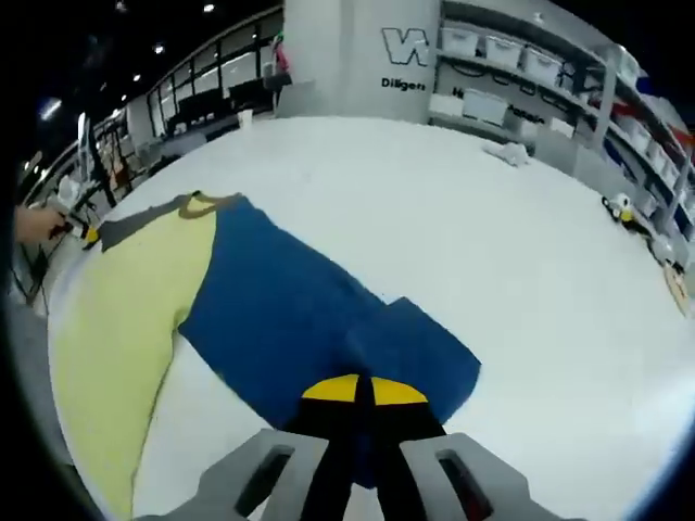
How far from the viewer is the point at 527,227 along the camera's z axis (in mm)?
260

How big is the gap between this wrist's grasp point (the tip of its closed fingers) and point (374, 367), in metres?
0.005

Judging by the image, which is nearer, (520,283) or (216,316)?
(216,316)

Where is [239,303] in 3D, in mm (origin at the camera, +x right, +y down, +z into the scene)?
(-101, 26, 172)

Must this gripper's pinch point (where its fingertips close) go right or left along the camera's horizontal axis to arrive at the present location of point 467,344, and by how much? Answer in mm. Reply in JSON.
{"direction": "right", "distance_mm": 67}

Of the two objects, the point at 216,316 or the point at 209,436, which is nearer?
the point at 209,436

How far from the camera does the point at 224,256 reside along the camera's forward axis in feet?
0.683

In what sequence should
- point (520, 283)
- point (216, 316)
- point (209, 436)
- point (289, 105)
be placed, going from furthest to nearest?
point (289, 105) > point (520, 283) > point (216, 316) > point (209, 436)

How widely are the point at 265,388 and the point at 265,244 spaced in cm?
14.4

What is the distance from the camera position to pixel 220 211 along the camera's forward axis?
0.267 metres

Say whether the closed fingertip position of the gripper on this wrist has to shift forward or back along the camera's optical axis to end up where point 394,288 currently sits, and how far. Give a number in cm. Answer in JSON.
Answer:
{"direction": "forward", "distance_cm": 6.0}

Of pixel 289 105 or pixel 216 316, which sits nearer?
pixel 216 316

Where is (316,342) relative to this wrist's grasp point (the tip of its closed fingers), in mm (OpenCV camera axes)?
(-42, -6, 26)

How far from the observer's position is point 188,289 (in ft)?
0.588

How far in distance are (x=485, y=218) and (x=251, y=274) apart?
283mm

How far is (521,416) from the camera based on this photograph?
0.350 feet

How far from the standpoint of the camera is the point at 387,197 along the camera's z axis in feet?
0.951

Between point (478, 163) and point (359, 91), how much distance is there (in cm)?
228.7

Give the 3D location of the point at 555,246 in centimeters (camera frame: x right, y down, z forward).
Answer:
(27.0, -3.5, 23.4)

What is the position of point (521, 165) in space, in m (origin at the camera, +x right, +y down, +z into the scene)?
(0.453, -0.301, 0.480)

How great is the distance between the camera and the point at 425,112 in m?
1.889

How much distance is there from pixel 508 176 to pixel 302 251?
0.460m

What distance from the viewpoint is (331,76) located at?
169.7cm

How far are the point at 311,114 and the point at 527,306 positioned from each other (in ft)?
8.082

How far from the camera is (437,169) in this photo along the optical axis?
36.9 cm

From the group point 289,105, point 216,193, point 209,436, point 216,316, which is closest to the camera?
point 209,436

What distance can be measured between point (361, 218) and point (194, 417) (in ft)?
0.819
